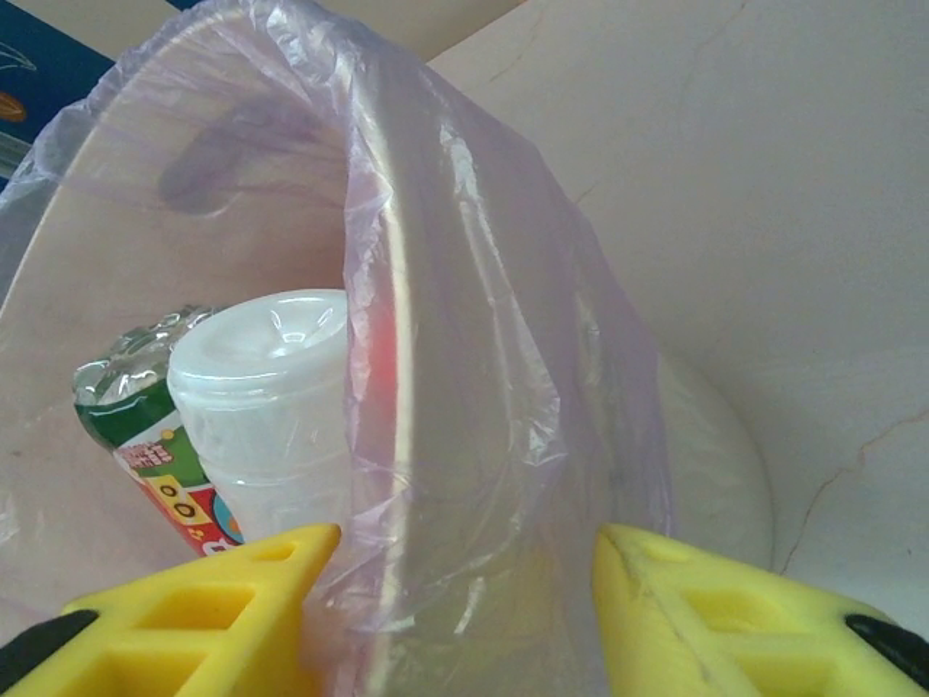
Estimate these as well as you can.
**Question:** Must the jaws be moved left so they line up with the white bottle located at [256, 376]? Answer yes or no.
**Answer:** Yes

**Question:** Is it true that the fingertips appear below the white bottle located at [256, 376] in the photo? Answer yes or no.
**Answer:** Yes

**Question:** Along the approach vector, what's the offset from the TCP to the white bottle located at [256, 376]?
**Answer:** ~0.056m

